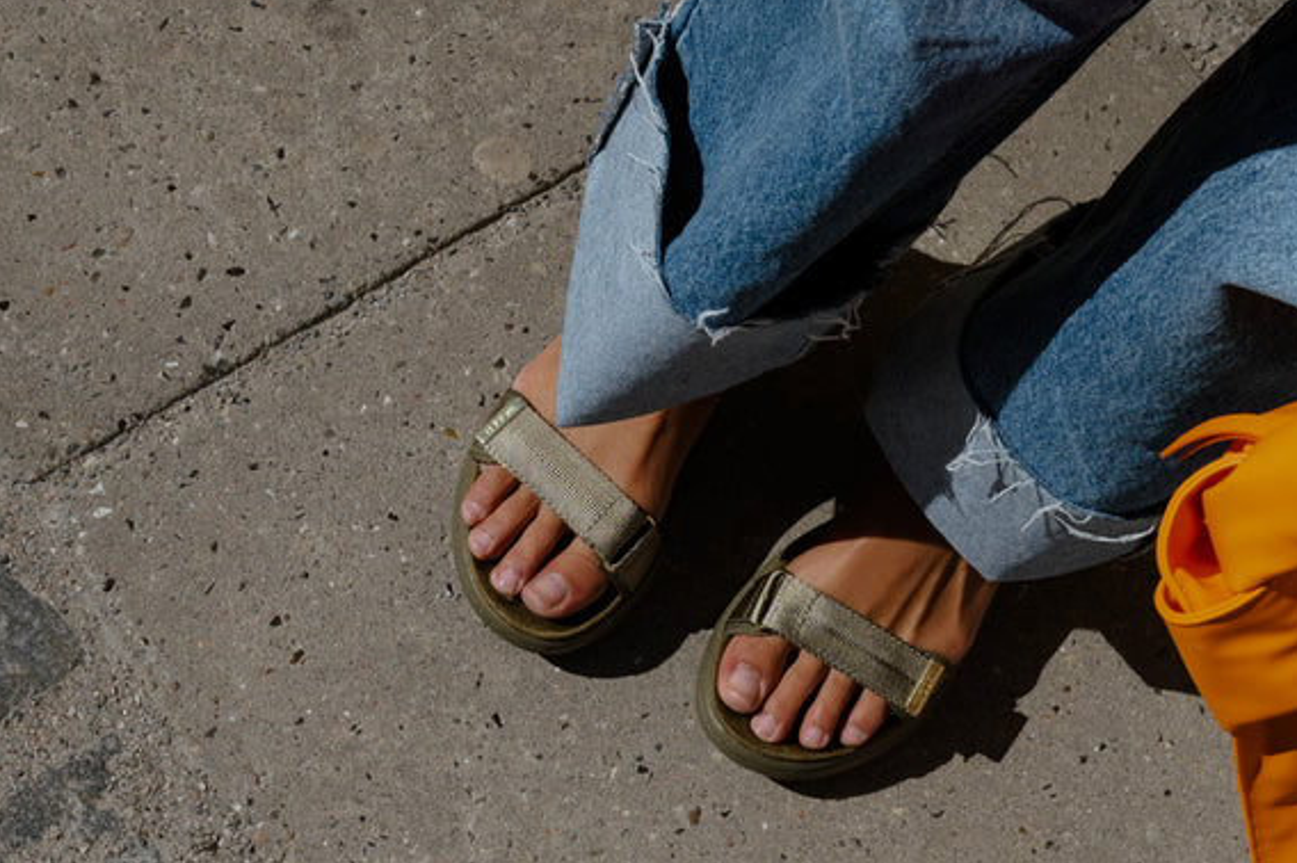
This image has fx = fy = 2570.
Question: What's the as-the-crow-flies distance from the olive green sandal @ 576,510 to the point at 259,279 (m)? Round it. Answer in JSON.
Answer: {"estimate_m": 0.2}

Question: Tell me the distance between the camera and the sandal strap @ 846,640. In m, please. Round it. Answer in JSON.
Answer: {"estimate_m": 1.2}

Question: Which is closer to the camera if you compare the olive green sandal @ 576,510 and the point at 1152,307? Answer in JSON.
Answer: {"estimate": "point at 1152,307"}

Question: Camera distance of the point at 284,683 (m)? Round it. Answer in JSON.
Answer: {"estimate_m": 1.2}

